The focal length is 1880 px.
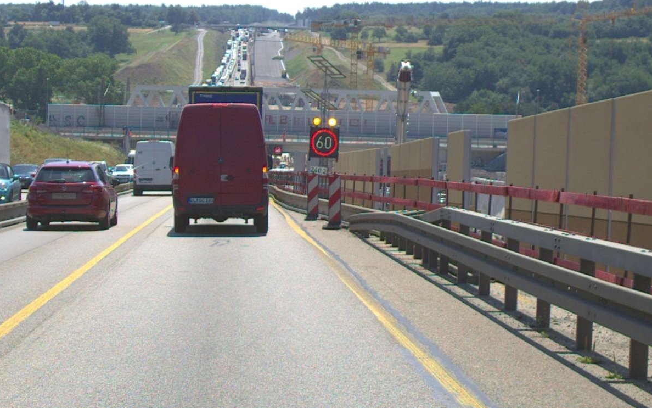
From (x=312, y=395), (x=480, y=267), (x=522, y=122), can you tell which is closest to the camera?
(x=312, y=395)

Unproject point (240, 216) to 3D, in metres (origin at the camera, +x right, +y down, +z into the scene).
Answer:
(-1.77, 0.25, 38.71)

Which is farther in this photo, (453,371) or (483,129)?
(483,129)

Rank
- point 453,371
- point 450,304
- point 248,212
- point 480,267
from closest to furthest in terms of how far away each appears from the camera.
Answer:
1. point 453,371
2. point 450,304
3. point 480,267
4. point 248,212

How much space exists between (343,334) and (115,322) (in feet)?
7.30

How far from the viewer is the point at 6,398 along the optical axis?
11718mm

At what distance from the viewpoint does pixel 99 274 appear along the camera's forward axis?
2412 cm

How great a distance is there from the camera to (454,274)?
25.0 meters

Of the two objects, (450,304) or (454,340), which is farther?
(450,304)

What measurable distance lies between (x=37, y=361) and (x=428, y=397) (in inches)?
131

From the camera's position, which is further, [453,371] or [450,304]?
[450,304]

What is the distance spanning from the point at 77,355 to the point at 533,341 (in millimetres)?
4074

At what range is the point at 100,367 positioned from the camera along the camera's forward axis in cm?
1370

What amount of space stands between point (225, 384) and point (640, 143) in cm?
2651

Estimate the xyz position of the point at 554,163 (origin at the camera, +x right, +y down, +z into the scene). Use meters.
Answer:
(5.81, -1.03, 48.21)

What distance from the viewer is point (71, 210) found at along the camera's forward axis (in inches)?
1540

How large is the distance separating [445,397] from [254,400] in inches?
49.9

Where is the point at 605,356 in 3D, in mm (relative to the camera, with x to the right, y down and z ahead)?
(2200, 1190, 14946)

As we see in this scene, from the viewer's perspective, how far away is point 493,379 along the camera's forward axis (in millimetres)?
13251

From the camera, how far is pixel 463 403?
11.8 meters

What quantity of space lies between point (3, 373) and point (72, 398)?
1343 millimetres

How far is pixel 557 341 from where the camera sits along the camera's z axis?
16.1m

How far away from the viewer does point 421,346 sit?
50.9 ft
